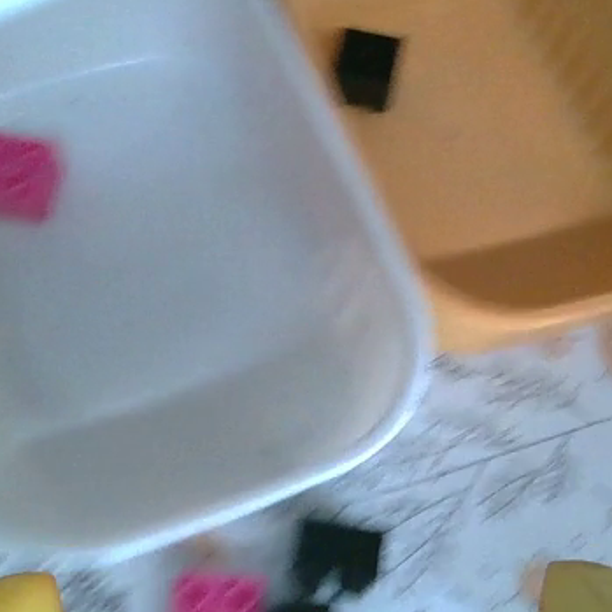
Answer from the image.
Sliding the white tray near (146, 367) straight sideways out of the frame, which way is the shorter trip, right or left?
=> Left
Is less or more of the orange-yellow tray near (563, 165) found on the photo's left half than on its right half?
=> Less
